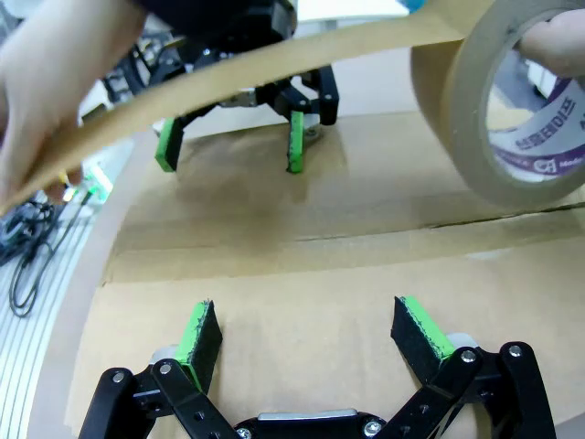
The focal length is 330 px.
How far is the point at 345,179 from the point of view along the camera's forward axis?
0.710 feet

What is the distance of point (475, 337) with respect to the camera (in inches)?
4.82

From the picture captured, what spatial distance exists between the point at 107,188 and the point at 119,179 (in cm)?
20.0

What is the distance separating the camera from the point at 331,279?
0.158 m

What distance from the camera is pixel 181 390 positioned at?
0.268 feet

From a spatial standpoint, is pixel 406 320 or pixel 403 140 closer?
pixel 406 320

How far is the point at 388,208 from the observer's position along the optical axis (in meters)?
0.191

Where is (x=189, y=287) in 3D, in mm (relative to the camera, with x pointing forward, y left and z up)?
(164, 53, -31)

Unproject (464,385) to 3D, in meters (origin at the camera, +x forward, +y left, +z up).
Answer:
(0.075, -0.047, -0.043)

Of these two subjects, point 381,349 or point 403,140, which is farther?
point 403,140

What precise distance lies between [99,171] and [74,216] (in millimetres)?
117

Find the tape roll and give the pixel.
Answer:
(513,110)

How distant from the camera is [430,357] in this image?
9.6 centimetres

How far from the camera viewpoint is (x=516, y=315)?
12.4 centimetres

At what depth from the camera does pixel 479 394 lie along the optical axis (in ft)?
0.273

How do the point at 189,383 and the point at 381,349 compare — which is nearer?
the point at 189,383

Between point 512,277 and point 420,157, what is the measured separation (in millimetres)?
112

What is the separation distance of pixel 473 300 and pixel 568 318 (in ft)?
0.172
